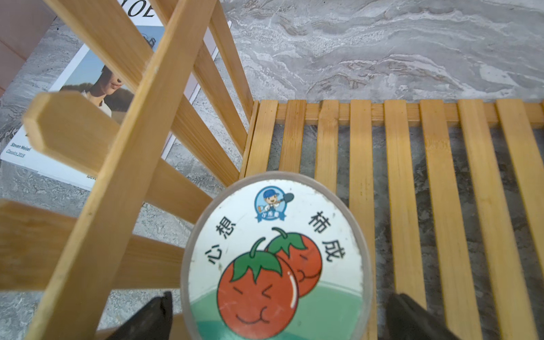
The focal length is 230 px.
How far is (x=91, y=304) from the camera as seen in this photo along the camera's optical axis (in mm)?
80

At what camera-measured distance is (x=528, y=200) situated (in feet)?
0.512

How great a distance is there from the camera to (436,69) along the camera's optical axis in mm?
230

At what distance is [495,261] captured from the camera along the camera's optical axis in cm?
14.7

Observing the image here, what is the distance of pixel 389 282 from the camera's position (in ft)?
0.540

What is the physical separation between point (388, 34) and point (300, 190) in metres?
0.249

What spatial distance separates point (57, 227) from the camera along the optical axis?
0.075m

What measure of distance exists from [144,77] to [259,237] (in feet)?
0.269

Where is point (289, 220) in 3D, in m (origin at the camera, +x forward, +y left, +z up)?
(0.099, -0.008, -0.021)

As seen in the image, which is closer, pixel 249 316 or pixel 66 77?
pixel 249 316

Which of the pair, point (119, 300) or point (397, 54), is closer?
point (119, 300)

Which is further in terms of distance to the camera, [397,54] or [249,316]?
[397,54]

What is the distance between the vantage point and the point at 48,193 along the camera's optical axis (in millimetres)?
276

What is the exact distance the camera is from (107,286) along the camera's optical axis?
0.280 feet

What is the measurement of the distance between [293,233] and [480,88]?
0.798 ft

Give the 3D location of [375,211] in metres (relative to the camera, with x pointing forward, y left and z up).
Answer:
(0.188, -0.086, -0.033)

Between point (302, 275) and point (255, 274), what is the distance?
19 mm

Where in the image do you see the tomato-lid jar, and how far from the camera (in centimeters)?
(275, 261), 9.4 centimeters
